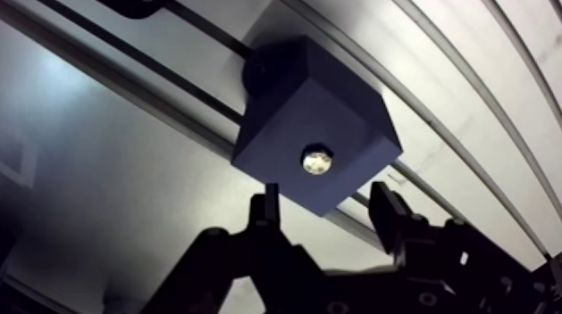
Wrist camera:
How much deeper does the spot at (142, 195) sit in the image than the spot at (125, 84) in centimeters? Digits only.
6.6
Which is nearer to us in this shot, the spot at (42, 41) or the block seen at (335, 123)?
block seen at (335, 123)
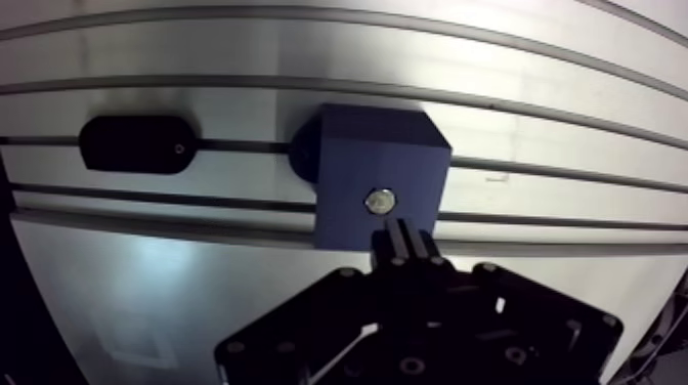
How much deeper does the desk seen at (573, 81) sit in the image than the blue block seen at (410, 169) in centimeters? Digits only.
3.8
Which is nearer to us in this shot, the spot at (97, 60) or the spot at (131, 308)?
spot at (97, 60)
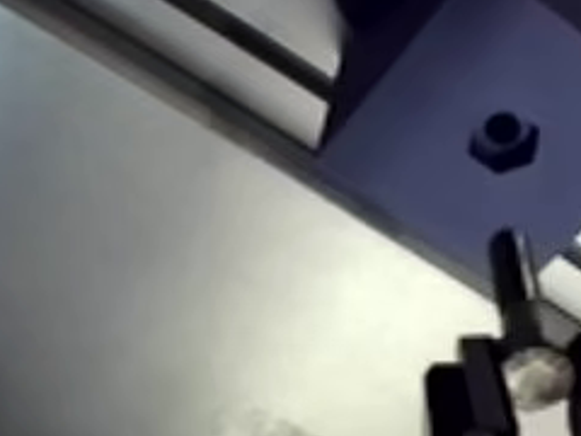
How much deeper does the blue block seen at (427, 44) sit in the image than the bolt seen at (516, 294) in centimeters? Digits only.
4.9
Which is nearer to us in this shot, the spot at (490, 434) or the spot at (286, 243)?
spot at (490, 434)
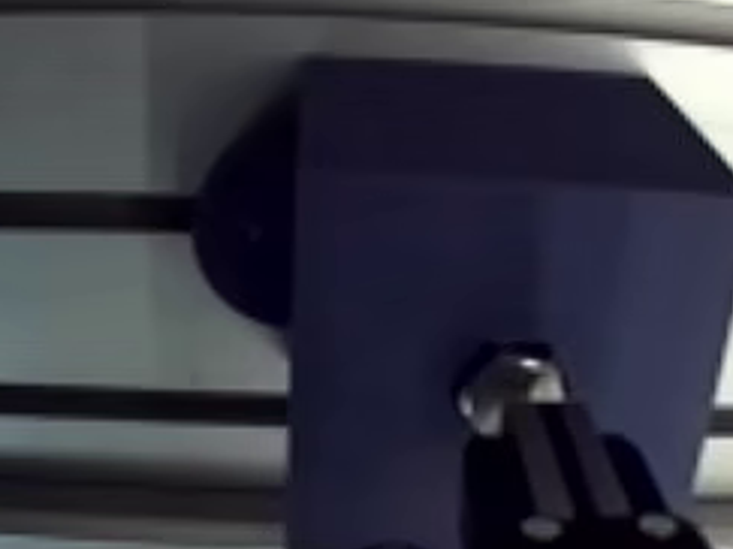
Which is nearer to us in this shot, the spot at (312, 429) or the spot at (58, 119)?
spot at (312, 429)
